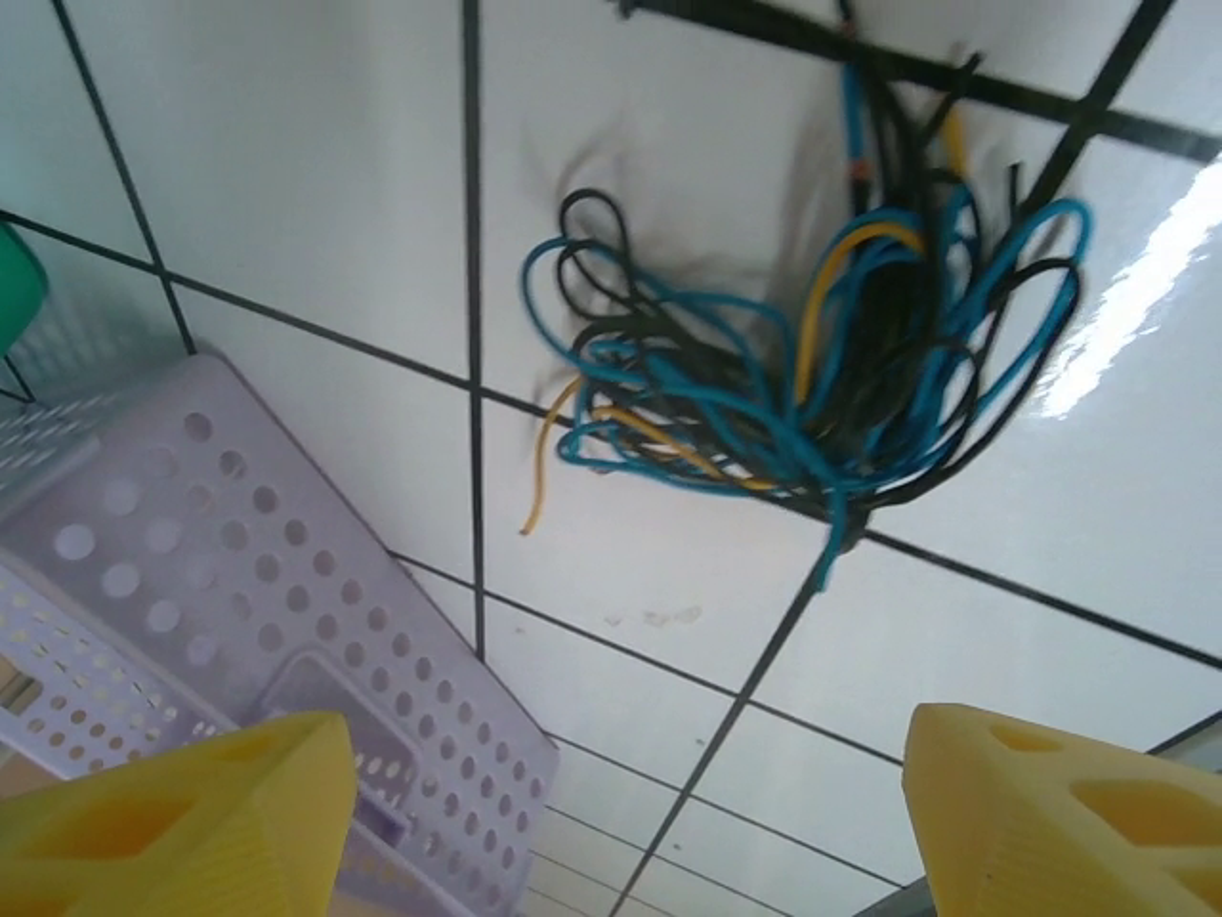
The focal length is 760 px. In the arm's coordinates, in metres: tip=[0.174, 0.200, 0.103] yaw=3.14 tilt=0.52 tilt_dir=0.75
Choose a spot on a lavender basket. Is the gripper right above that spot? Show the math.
Lavender basket: at (230, 575)
Spot straight below the gripper: (790, 339)
Error right in the picture ≈ -0.140 m
Error up in the picture ≈ -0.086 m
Picture right, in the arm's axes = (cos(yaw), sin(yaw)) = (cos(3.14), sin(3.14)) = (-1.000, 0.002)
Picture up, in the arm's axes = (-sin(yaw), cos(yaw)) = (-0.002, -1.000)
Move = error right · picture right + error up · picture up = -0.140 · (-1.000, 0.002) + (-0.086) · (-0.002, -1.000) = (0.140, 0.086) m
Target = tip + move = (0.174, 0.200) + (0.140, 0.086) = (0.314, 0.286) m
Distance to move = √(0.140² + 0.086²) = 0.164 m
Lined up (within 0.02 m)? 0.164 ≥ 0.02, so no
